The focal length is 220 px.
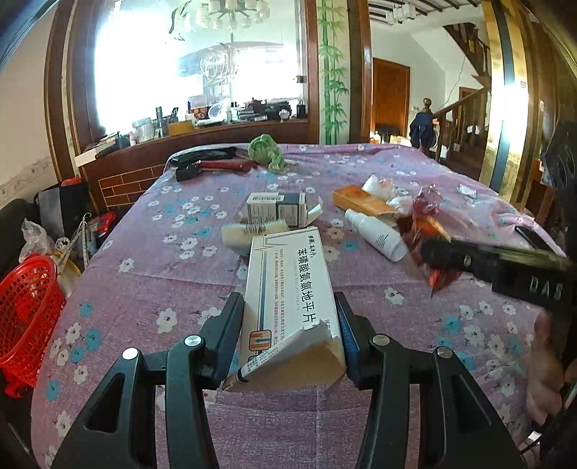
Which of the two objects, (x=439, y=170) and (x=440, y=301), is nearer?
(x=440, y=301)

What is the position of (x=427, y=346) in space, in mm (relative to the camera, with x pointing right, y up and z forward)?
(114, -86, 139)

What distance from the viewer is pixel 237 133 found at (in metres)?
0.787

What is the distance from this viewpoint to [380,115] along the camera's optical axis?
150.71 inches

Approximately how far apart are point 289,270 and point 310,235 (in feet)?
0.115

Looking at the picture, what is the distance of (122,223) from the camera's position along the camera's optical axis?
314 millimetres

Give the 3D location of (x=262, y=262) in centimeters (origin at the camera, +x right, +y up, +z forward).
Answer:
(-1.6, -1.4, 14.2)

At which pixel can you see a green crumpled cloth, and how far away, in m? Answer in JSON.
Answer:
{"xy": [265, 150], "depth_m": 0.524}

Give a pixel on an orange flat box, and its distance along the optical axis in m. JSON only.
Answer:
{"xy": [361, 200], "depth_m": 0.303}

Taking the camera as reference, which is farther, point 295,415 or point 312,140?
point 312,140

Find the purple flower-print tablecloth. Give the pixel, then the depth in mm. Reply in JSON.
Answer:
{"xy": [173, 274], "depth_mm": 218}

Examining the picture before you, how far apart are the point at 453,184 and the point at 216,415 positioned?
614 millimetres

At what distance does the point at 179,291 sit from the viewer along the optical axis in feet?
0.650

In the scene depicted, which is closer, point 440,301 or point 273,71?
point 440,301

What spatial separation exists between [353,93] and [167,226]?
1.034 m

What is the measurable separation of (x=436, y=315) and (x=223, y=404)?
191mm

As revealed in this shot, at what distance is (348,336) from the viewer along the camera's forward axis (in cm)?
8.3

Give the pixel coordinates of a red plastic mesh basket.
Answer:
(25, 310)

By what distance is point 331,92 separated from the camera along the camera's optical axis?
896 mm

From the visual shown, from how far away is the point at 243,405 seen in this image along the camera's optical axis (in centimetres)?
11.4

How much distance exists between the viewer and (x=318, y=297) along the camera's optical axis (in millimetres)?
112

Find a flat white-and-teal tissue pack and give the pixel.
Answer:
(252, 231)
